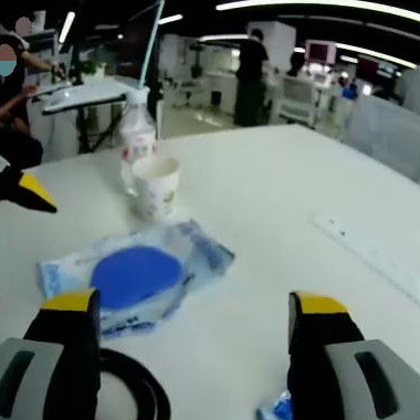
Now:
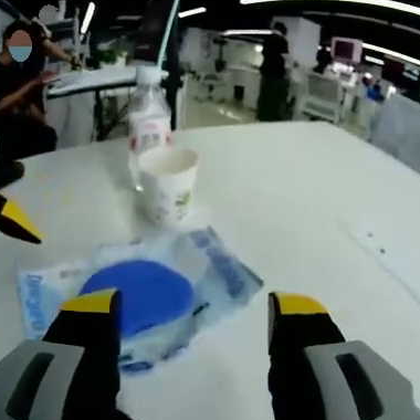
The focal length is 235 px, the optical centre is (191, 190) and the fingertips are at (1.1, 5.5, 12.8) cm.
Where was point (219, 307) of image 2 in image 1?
[202, 278]
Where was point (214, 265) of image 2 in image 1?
[197, 247]
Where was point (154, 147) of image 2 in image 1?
[142, 157]
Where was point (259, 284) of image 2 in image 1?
[231, 258]
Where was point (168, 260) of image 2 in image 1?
[162, 245]
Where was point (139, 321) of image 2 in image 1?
[141, 291]
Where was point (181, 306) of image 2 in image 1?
[174, 278]
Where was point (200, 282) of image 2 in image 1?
[187, 260]
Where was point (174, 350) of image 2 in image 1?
[169, 311]
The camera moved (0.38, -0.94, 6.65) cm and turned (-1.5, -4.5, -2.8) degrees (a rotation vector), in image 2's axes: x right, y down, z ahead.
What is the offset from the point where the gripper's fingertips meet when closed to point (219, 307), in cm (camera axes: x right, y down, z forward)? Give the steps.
Same point in image 1: (202, 278)
Lens distortion: too large to triangulate
Estimated depth ≈ 18.4 cm
Right of the camera ≈ 2.4 cm
Down from the camera ≈ 10.1 cm
From the fingertips = (right, down, depth) − fingertips = (2.4, 10.1, 18.4) − (1.1, 5.5, 12.8) = (1.3, 4.6, 5.6) cm
If I closed now, would that point be between the fingertips? no
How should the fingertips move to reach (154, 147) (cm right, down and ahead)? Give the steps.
Same point in image 1: (142, 157)
Lens distortion: too large to triangulate
Estimated depth ≈ 30.0 cm
Right of the camera ≈ -4.8 cm
Down from the camera ≈ -5.7 cm
From the fingertips = (right, down, depth) − fingertips = (-4.8, -5.7, 30.0) − (1.1, 5.5, 12.8) = (-5.9, -11.2, 17.2) cm
If I closed now, would that point be between the fingertips? no
